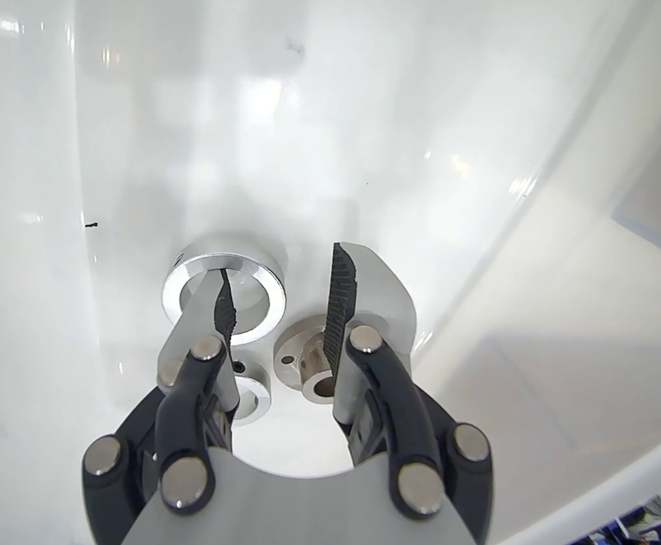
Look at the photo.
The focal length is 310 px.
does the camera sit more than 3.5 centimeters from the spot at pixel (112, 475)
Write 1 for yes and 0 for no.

1

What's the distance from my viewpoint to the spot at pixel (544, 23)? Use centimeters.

Roughly 10.2 centimeters.

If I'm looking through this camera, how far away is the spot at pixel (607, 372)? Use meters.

About 0.192 meters.

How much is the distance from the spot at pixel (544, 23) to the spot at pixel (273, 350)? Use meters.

It comes to 0.175 meters.

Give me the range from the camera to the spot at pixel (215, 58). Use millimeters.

That's 91 millimeters.

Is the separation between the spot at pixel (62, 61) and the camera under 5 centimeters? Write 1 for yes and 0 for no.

0

